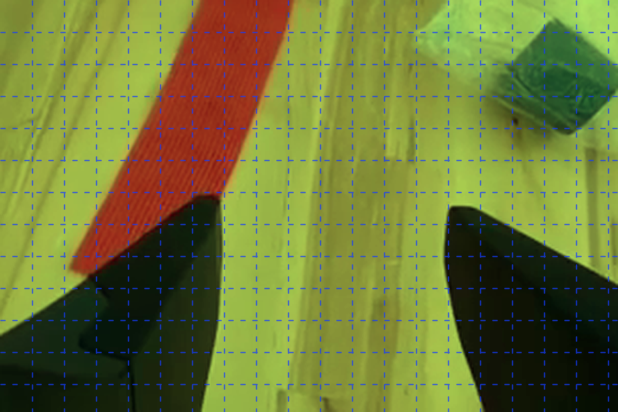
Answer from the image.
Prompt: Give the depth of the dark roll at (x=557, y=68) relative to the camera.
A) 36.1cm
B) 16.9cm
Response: A

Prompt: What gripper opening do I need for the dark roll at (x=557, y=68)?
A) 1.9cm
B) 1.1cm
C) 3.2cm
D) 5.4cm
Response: D

